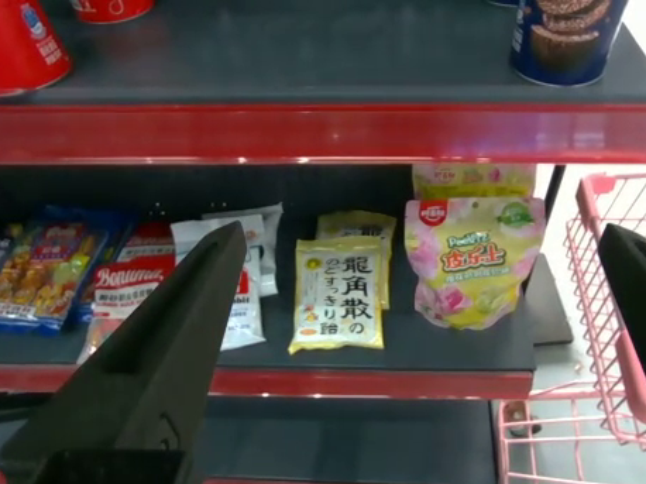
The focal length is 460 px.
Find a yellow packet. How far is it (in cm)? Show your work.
Location: (337, 319)
Edge pixels: (297, 296), (377, 294)
Span in the image = √((377 − 297)² + (296 − 294)²) = 80 px
True span ≈ 12.0 cm
Depth = focal length × true span / span in the image = 460 × 12.0 / 80 = 69.0 cm
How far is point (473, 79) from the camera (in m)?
0.306
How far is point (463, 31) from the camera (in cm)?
35.8
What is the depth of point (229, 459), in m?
0.978
